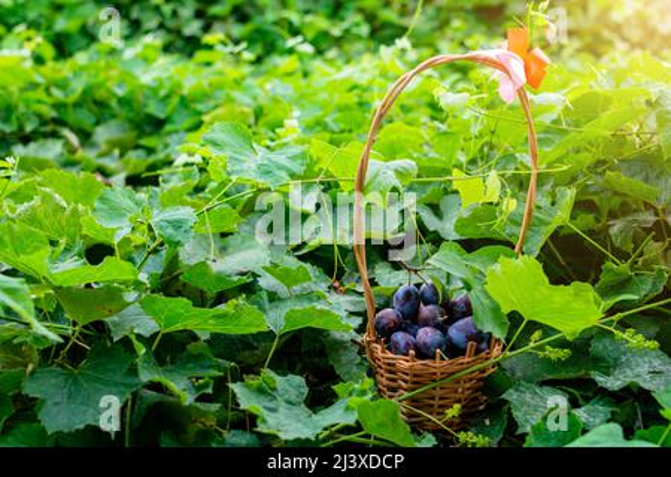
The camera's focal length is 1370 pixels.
### Which thing is bigger actually, the green leaf at <203, 316> or the basket handle at <372, 139>? Answer in a sentence.
Of the two objects, the green leaf at <203, 316> and the basket handle at <372, 139>, the larger is the basket handle.

### Can you tell whether the ripe fruit in basket at <467, 334> is broader than 0.074 feet?
Yes

### What depth would a depth sensor at the camera report for the pile of plums at <428, 324>? Answer in a sentence.
The z-distance from the camera to the pile of plums at <428, 324> is 5 feet.

### Does the basket handle at <372, 139> stretch wider than 1 foot?
No

